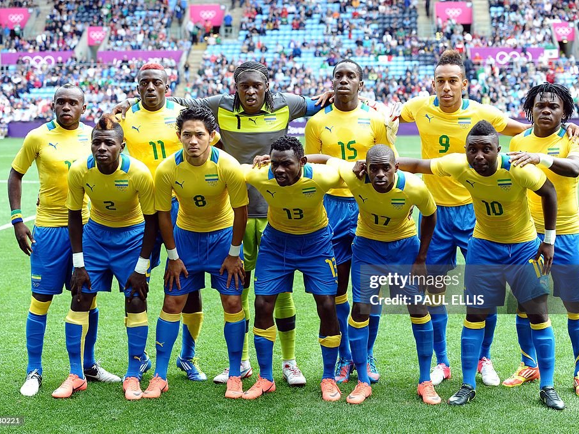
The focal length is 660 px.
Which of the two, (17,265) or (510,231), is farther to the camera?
(17,265)

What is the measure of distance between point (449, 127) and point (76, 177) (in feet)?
10.1

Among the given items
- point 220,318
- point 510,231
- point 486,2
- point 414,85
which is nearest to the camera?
point 510,231

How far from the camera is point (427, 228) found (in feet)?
16.3

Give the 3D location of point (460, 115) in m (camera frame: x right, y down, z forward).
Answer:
(1.47, -0.87, 5.63)

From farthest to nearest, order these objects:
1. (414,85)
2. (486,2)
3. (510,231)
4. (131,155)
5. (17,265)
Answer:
(486,2)
(414,85)
(17,265)
(131,155)
(510,231)

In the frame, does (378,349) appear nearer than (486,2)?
Yes

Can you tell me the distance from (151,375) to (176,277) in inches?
41.0

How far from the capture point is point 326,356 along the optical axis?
514 cm

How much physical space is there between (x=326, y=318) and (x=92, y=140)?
221 centimetres

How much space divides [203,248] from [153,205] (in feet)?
1.72

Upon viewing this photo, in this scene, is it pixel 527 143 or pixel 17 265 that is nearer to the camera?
pixel 527 143

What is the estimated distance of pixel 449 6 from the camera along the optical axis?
38.2 metres

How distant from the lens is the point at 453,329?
6.67 m

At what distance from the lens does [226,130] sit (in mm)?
5741

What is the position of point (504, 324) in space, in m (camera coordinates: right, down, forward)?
(2.22, 1.10, 6.77)

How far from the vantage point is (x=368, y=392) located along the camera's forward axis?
5037 mm

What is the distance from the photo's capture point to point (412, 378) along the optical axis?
17.8 feet

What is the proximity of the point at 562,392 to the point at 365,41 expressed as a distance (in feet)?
112

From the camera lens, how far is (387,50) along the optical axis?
117 feet

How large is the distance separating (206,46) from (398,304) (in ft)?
119

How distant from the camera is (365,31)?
125ft

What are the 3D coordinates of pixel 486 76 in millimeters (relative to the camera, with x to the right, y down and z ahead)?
(9870, -7015, 32897)
